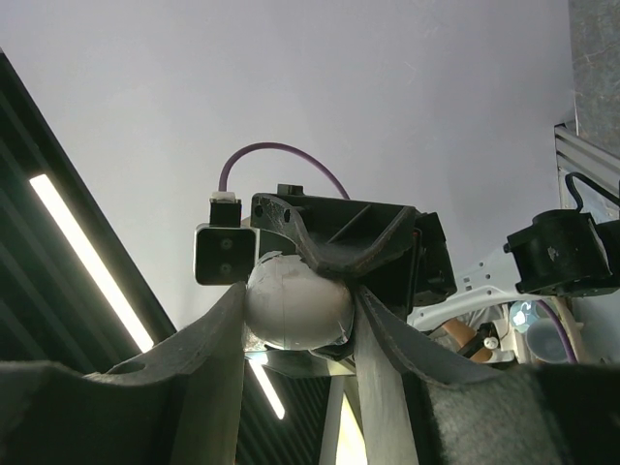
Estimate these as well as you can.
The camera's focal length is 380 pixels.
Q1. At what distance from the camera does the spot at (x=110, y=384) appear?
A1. It's 42 millimeters away.

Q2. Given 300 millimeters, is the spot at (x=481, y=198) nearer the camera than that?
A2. no

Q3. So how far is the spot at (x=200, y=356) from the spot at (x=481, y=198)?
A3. About 723 millimeters, straight-line.

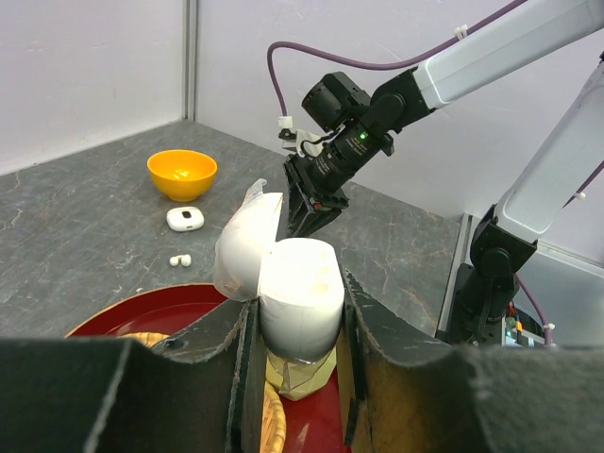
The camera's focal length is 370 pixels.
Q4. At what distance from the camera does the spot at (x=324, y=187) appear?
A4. It's 531 millimeters away.

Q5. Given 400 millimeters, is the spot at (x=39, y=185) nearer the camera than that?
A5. no

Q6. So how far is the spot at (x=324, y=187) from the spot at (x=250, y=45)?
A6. About 488 millimeters, straight-line.

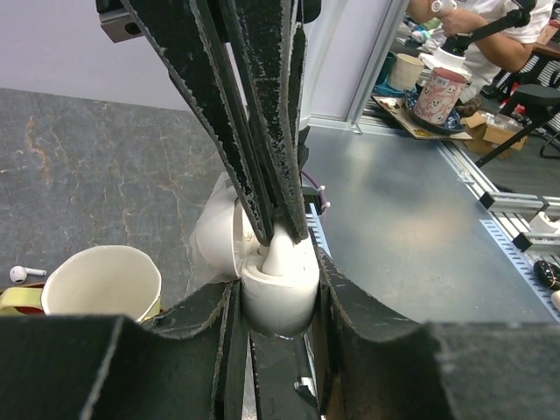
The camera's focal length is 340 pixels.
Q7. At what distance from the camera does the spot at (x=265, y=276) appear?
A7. It's 97 millimeters away.

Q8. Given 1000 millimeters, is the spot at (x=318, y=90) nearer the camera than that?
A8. yes

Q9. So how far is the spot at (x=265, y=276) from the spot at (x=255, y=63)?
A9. About 56 millimeters, straight-line.

